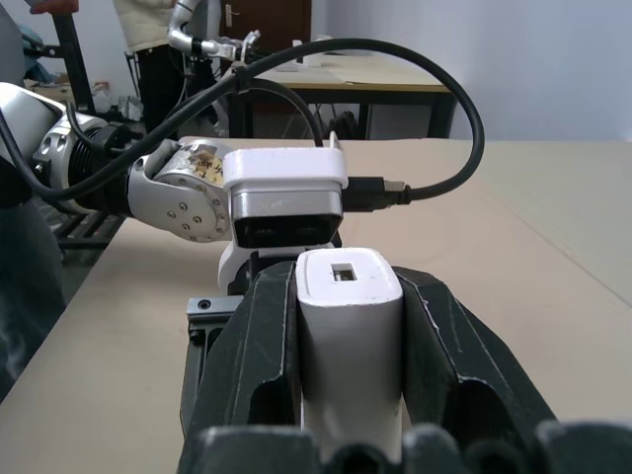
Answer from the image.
From the viewpoint of this photo, the point at x=442, y=188 is 17.3cm away.
Out of the point at x=139, y=213 and the point at x=344, y=164, the one further from the camera is the point at x=139, y=213.
For the point at x=108, y=258 versus the point at x=382, y=326, the deeper object is the point at x=108, y=258.
The point at x=161, y=444 sits 17.8cm from the camera.
The distance between the lens and the point at x=359, y=324 is 7.5cm.
